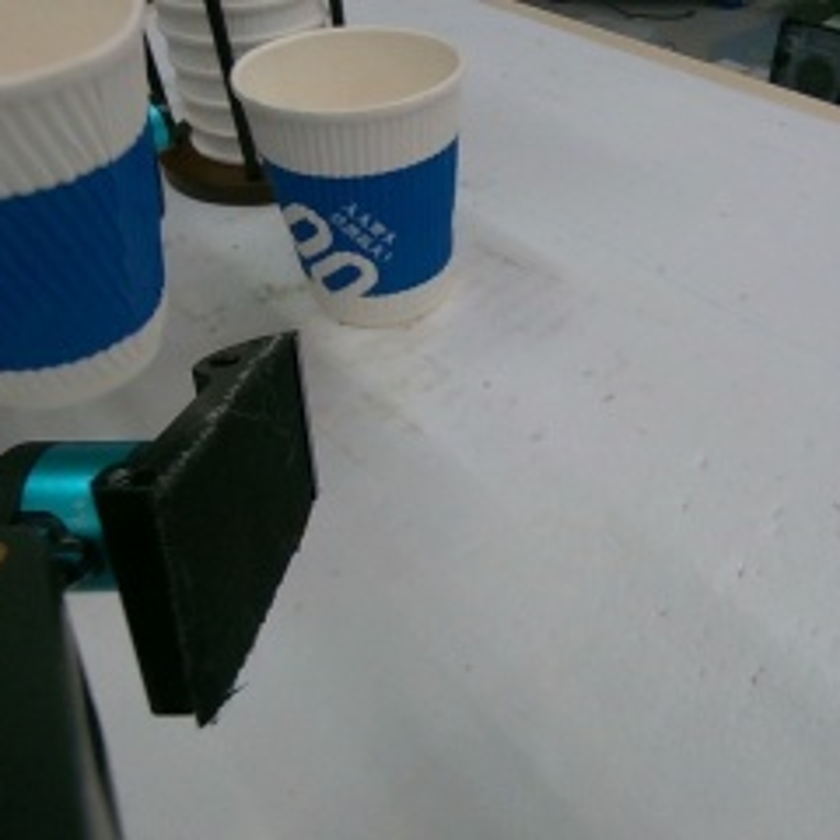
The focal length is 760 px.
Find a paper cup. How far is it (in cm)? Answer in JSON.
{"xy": [334, 166], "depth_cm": 24.5}
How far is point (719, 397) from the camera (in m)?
0.276
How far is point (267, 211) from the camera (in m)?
0.365
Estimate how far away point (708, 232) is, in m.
0.355
